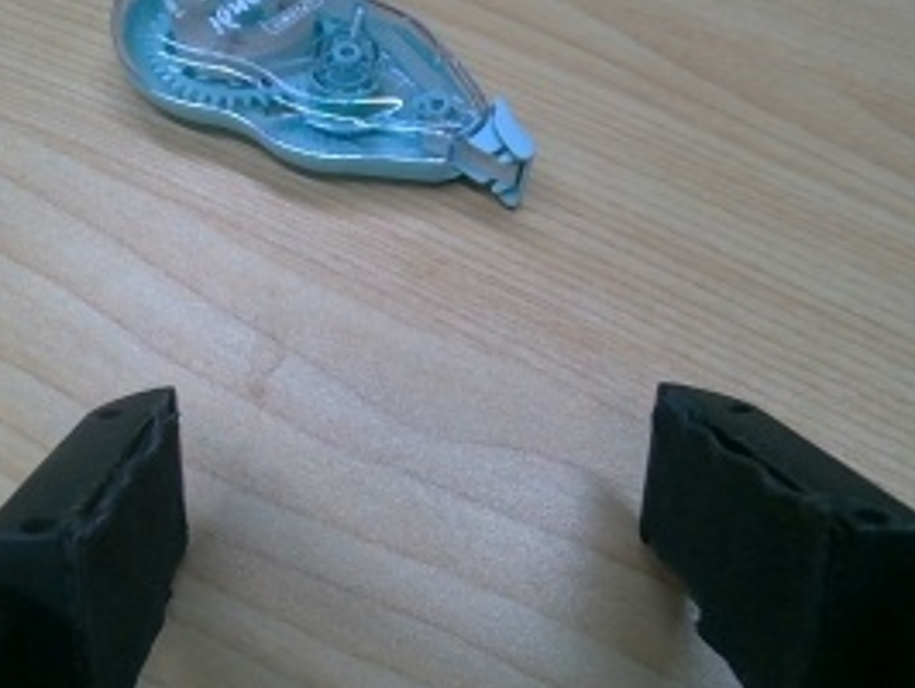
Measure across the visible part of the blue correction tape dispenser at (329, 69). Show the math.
Actual size ≈ 8.0 cm
Edge pixels: (118, 32), (504, 101)
Size in the image = sqrt((504 - 118)^2 + (101 - 32)^2) = 392 px
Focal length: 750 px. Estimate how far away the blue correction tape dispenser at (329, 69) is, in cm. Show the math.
Depth = focal length * actual size / size in the image = 750 * 8.0 / 392 = 15.3 cm
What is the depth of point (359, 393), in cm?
11.8
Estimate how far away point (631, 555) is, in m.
0.10
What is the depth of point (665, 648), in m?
0.10
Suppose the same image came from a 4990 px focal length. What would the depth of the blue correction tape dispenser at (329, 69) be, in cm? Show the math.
Depth = focal length * actual size / size in the image = 4990 * 8.0 / 392 = 101.8 cm
